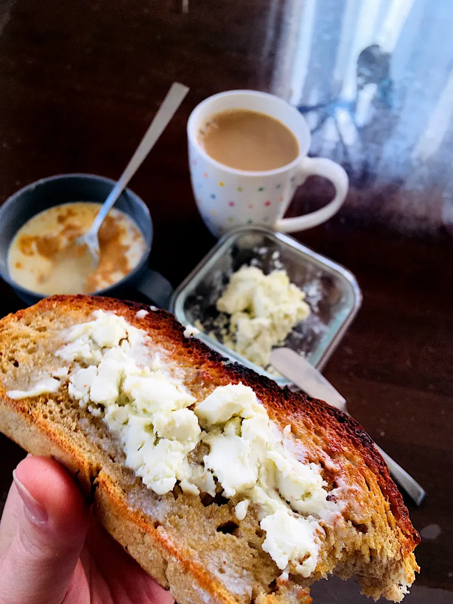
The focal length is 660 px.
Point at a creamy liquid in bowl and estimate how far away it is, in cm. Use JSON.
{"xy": [67, 260], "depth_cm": 46.8}
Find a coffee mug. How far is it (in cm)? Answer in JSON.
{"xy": [256, 188], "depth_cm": 46.1}
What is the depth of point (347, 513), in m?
0.321
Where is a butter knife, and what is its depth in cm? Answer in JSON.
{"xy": [336, 400], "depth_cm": 40.2}
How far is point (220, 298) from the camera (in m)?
0.479
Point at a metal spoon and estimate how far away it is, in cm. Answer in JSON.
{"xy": [133, 165], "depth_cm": 47.8}
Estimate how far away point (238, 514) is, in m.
0.310
